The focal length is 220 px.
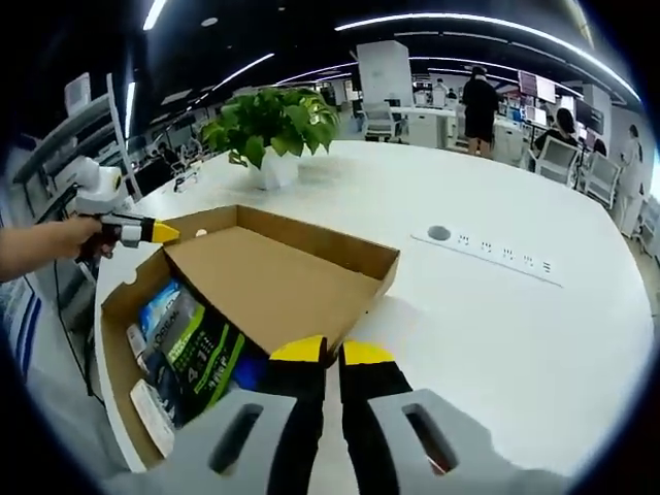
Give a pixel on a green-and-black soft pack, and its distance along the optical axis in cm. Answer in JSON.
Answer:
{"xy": [207, 345], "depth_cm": 15.3}

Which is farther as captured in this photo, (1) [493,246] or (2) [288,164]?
(2) [288,164]

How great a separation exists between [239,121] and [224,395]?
0.511 m

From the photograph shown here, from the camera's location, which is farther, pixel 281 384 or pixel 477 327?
pixel 477 327

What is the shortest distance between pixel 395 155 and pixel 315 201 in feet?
1.336

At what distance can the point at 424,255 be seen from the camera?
0.300 metres

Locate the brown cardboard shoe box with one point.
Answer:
[113,320]

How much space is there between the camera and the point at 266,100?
41.3cm

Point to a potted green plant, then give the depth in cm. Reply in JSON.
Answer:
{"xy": [273, 120], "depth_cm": 44.6}

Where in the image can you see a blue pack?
(163, 305)

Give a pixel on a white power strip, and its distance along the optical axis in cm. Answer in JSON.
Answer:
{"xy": [507, 256], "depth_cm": 26.2}

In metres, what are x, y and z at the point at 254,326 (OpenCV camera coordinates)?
(-0.059, 0.064, 0.153)

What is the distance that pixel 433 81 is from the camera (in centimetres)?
398.3

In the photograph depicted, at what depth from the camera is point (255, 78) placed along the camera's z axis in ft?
15.304

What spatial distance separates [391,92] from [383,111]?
2.341 meters

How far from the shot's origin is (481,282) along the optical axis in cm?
24.0

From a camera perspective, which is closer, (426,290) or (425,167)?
(426,290)

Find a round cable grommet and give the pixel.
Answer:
(438,233)

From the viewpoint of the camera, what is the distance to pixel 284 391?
0.203ft

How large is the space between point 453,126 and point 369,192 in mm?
2843

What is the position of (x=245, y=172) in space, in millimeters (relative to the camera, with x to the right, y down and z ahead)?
(-344, -289, 805)

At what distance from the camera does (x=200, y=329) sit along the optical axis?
0.171 meters

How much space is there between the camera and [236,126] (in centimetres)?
42.4
